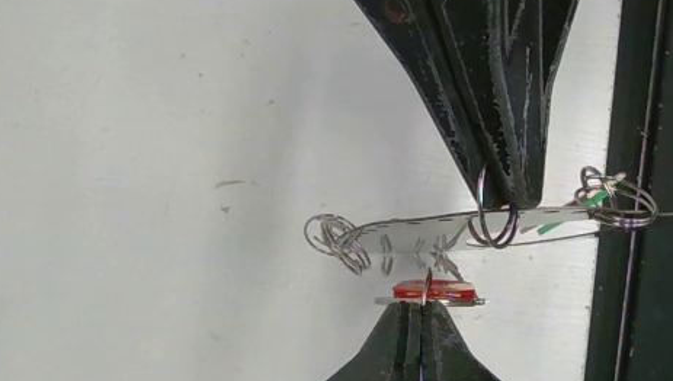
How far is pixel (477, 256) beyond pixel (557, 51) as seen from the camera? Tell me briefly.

24.0 centimetres more distance.

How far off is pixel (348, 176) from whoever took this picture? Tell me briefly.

39.8 centimetres or so.

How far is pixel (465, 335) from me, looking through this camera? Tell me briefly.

Close to 37.6 centimetres.

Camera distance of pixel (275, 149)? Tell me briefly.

About 40.5 centimetres from the camera.

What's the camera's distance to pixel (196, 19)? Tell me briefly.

I'd say 42.2 centimetres.

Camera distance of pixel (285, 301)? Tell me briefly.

39.2 centimetres from the camera.

